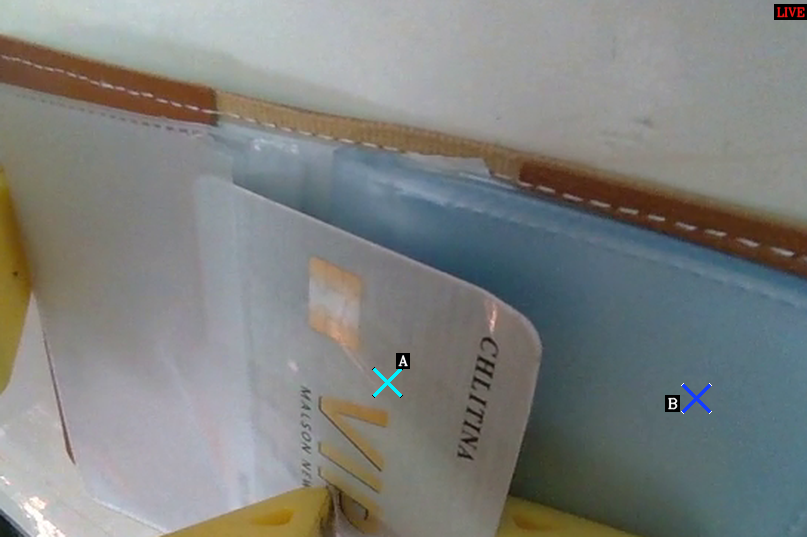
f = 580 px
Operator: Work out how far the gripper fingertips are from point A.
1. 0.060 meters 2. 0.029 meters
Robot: 2
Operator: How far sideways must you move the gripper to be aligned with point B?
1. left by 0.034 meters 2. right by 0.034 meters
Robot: 2
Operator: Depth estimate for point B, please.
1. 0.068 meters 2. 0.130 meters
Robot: 1
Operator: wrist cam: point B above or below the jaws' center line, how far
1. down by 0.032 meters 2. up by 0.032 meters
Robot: 2
